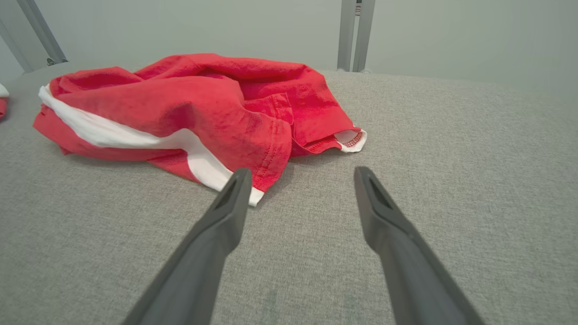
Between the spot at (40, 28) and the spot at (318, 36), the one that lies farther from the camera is the spot at (40, 28).
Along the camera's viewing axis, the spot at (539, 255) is 17 cm out.
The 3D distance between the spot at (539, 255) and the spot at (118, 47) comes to 109 cm.
